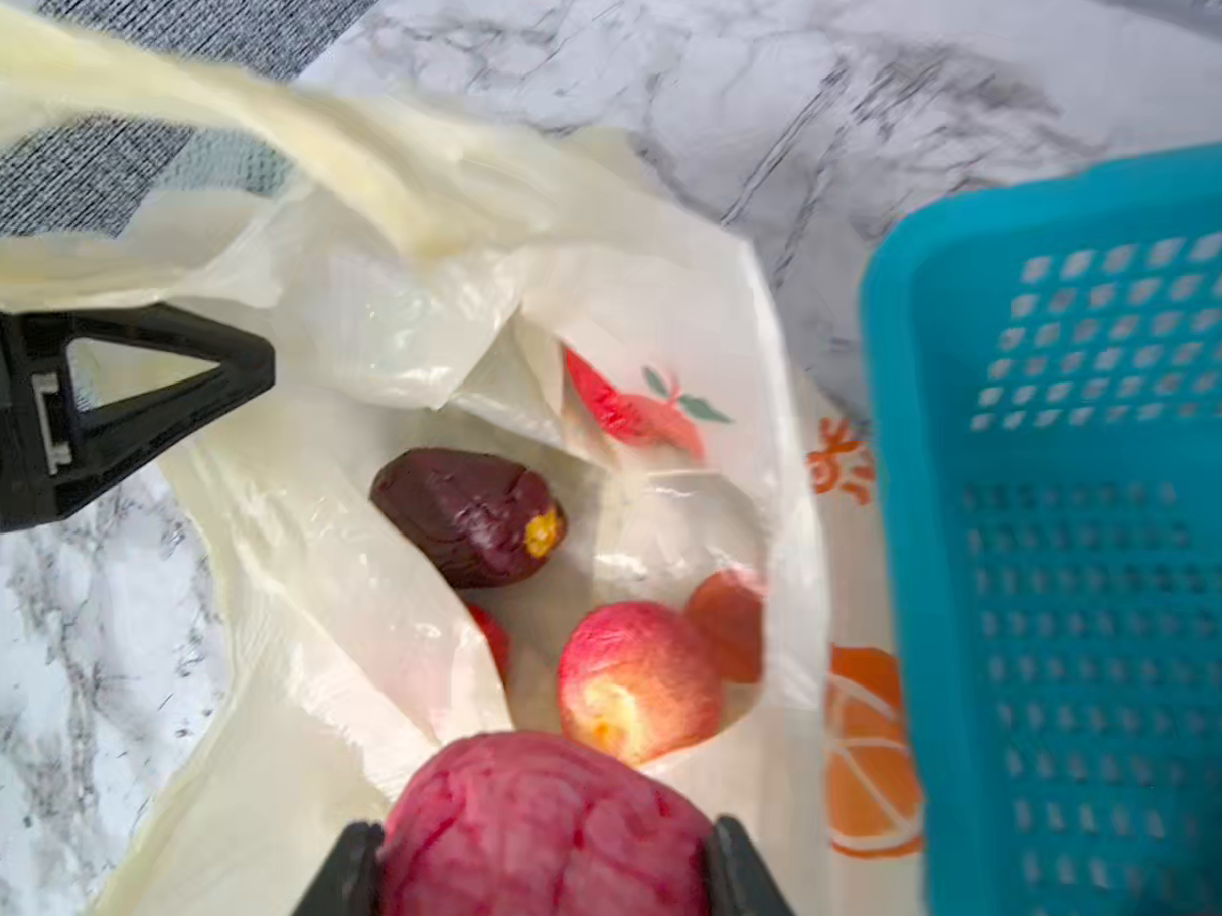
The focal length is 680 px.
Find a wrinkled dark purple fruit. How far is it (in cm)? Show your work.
Location: (475, 511)
Endpoints: (417, 448), (534, 571)
Size in the image = √((534 − 417)² + (571 − 448)²) = 170 px
Actual size ≈ 6.9 cm
Depth = focal length × actual size / size in the image = 680 × 6.9 / 170 = 27.6 cm
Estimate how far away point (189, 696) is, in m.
0.35
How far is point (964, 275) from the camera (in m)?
0.21
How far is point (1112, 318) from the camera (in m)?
0.21
